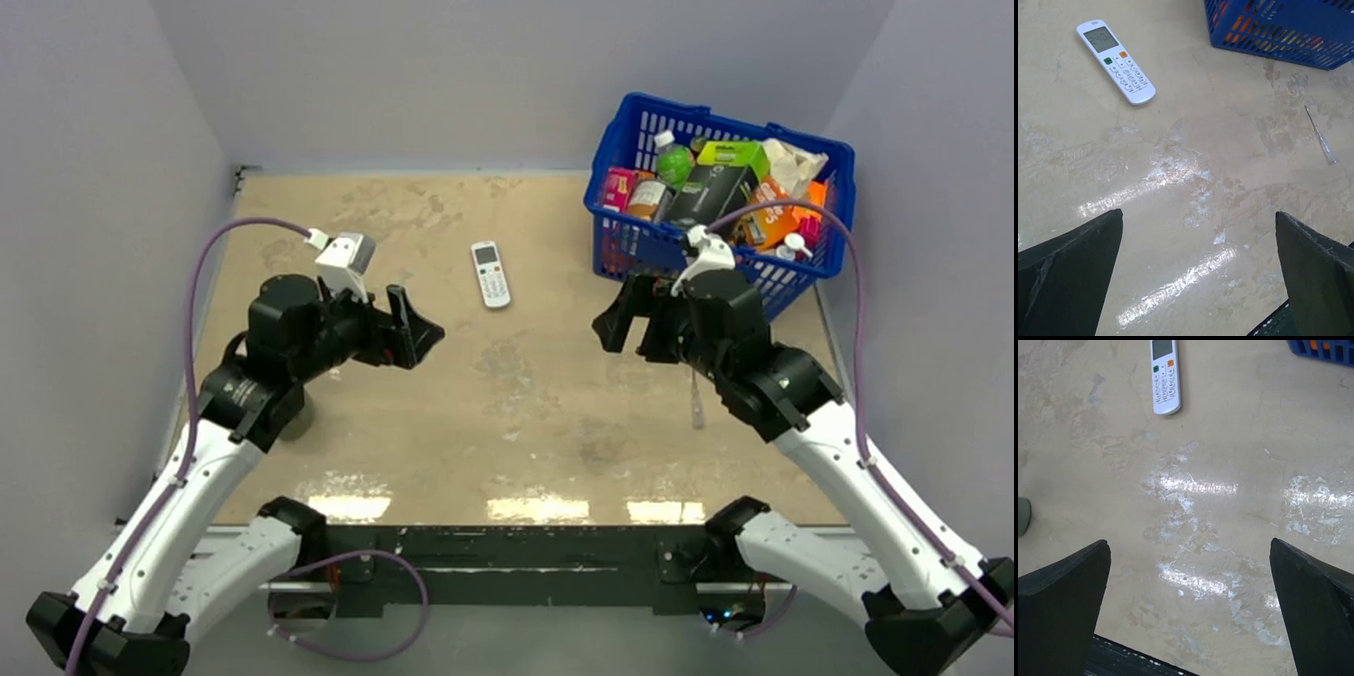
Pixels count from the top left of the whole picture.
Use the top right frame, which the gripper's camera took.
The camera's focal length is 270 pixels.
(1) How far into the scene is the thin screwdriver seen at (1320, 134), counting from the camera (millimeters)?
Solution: 553 millimeters.
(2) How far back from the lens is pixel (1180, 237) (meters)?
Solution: It's about 0.393 meters away.
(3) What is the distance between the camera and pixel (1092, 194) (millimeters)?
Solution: About 369 millimeters from the camera.
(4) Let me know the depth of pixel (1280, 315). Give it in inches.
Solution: Close to 16.0 inches.
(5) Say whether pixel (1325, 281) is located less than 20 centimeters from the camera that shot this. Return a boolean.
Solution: true
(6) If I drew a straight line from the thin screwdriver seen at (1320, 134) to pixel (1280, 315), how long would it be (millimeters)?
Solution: Approximately 362 millimeters.
